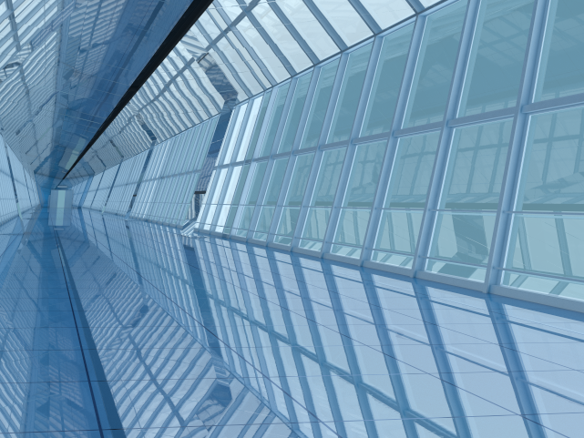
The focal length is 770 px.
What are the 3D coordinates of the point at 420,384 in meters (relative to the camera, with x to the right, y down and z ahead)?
(0.71, 0.87, 4.95)

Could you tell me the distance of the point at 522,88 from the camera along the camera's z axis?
10390mm

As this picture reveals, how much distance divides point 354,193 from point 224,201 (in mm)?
11014

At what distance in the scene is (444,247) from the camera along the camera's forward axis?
35.9 meters

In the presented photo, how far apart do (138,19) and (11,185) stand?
12.2 metres

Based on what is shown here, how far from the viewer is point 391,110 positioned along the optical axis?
1423 inches

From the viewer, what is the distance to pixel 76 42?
14.2m

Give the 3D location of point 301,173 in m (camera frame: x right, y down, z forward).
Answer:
(0.42, -1.99, 35.75)

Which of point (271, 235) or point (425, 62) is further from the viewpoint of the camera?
point (425, 62)

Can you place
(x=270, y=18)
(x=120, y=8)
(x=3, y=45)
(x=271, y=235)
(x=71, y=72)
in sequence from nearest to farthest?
(x=120, y=8)
(x=270, y=18)
(x=3, y=45)
(x=71, y=72)
(x=271, y=235)

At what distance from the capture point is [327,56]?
1850cm

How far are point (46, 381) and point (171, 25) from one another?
7890mm

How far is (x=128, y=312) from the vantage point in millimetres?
7438

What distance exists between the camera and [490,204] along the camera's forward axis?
3795 cm

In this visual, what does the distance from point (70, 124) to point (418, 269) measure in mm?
20860

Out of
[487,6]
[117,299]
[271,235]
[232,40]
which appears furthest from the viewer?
[487,6]

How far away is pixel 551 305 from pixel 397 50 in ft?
99.4

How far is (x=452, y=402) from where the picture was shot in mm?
4549

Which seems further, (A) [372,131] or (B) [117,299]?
(A) [372,131]

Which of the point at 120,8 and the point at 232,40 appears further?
the point at 232,40

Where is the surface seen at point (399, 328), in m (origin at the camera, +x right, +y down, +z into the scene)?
(0.87, 0.84, 7.10)

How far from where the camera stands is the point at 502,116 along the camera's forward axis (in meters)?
10.8

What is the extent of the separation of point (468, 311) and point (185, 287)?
3.29 meters
